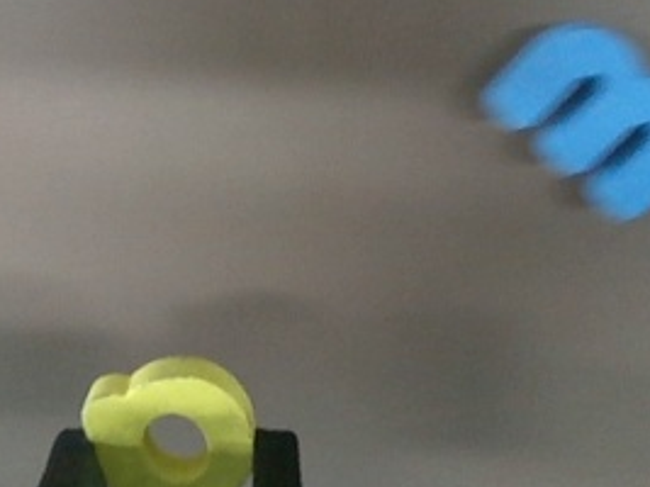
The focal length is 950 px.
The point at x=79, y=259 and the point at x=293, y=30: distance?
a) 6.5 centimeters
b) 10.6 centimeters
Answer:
a
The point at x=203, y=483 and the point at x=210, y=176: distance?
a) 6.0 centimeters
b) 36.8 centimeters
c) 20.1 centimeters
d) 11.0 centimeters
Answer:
a
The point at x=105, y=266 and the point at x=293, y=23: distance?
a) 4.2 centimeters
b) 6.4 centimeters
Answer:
b
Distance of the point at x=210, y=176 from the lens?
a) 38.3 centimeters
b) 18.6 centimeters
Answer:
b
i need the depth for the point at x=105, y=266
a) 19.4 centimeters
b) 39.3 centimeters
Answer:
a
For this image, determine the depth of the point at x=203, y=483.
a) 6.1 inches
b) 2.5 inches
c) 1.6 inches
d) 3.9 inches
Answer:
a
